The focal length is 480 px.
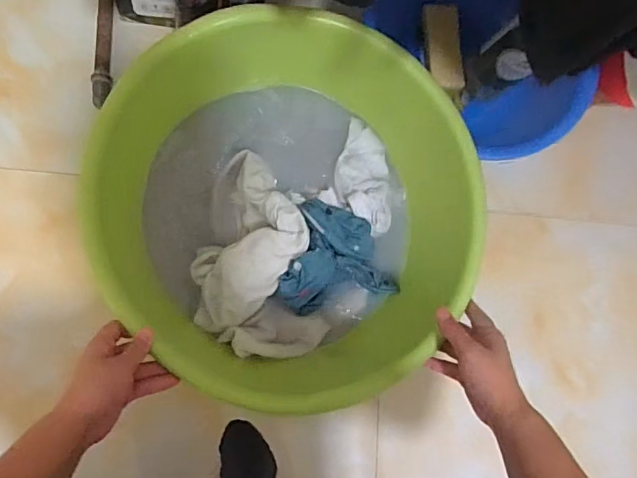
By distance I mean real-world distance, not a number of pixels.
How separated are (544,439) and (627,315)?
0.500 m

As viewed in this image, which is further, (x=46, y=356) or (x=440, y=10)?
(x=440, y=10)

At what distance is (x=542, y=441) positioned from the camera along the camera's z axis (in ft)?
1.496

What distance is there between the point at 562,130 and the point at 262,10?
1.469 ft

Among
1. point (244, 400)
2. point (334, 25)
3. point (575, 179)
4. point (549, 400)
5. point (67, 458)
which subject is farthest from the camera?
point (575, 179)

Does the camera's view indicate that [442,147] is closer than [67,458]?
No

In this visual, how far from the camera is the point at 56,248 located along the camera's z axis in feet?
2.055

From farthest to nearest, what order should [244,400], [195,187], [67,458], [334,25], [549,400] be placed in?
[549,400] > [195,187] > [334,25] > [244,400] > [67,458]

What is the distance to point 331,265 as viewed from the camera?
2.072ft

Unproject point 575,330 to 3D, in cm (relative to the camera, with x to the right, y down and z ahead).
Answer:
(39.2, 14.3, 79.3)

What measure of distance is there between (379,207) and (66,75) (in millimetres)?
472

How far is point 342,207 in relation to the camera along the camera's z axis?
665 millimetres

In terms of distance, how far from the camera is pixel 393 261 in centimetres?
69.7

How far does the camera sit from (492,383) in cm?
49.1

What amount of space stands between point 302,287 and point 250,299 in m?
0.068

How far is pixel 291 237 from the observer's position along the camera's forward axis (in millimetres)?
615

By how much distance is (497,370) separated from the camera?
0.496 metres

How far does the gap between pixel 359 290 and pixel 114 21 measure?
1.694 ft

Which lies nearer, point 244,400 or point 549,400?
point 244,400

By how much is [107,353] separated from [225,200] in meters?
0.282

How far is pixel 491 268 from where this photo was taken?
31.34 inches

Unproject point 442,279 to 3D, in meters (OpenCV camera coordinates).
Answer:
(0.150, 0.050, 0.618)

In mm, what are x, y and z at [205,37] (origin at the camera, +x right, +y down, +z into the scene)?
(-132, -232, 547)
